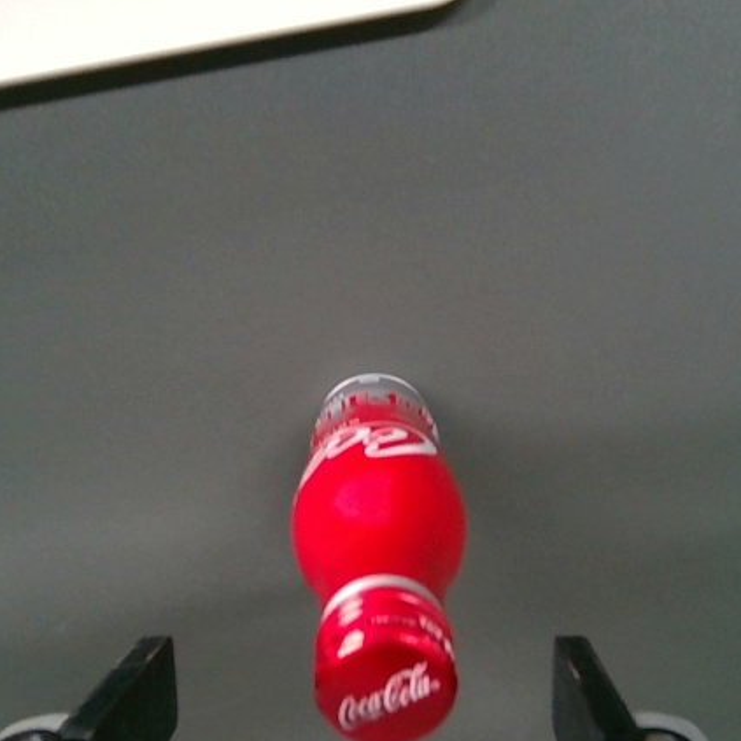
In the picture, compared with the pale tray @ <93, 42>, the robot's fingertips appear lower.
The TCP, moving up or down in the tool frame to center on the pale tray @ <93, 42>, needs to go 183 millimetres up.
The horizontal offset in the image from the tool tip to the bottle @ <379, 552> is 5 millimetres right.
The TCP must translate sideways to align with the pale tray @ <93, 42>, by 108 millimetres left.
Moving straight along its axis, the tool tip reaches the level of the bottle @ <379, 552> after 23 millimetres.
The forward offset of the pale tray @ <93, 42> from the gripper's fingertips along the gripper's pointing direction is 125 millimetres.
